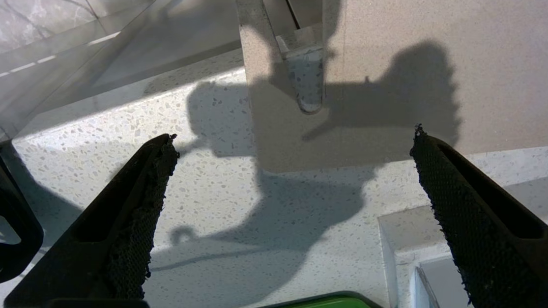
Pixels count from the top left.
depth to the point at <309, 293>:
36.0 centimetres.
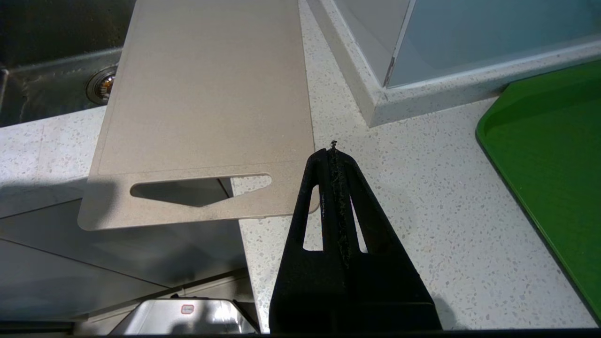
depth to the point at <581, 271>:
26.8 centimetres.
